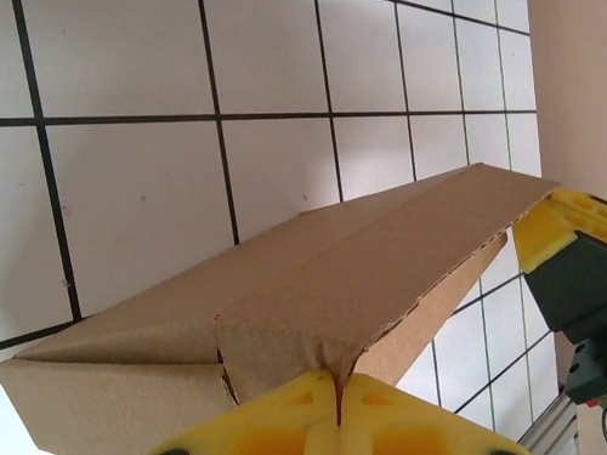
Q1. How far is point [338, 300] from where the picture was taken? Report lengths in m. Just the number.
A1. 0.110

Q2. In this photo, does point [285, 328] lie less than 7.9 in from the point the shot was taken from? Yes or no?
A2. Yes.

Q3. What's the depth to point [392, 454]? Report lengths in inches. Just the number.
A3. 2.8

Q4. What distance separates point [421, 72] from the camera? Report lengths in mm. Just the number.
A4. 445

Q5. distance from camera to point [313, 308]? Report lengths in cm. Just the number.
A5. 10.8

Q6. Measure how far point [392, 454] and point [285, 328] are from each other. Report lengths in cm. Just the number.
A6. 3.7

